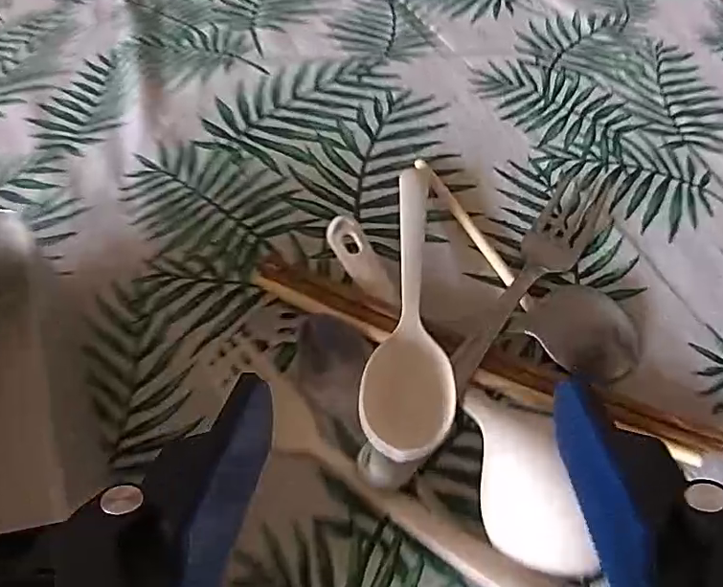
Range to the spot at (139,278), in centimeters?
26.1 cm

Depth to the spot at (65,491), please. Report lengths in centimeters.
15.4 cm

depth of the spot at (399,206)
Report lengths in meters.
0.266 m

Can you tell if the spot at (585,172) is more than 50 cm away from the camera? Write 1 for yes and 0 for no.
0

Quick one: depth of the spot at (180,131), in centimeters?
31.7 cm

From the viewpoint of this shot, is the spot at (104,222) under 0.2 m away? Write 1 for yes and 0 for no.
0

